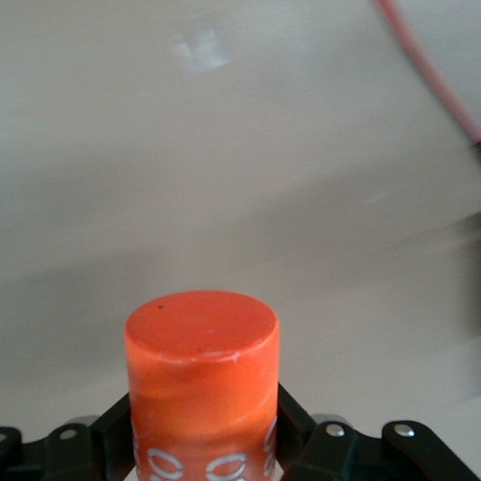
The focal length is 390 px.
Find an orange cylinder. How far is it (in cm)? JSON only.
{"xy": [202, 348], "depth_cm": 9.9}
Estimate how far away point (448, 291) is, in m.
0.31
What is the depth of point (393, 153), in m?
0.26
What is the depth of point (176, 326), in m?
0.11
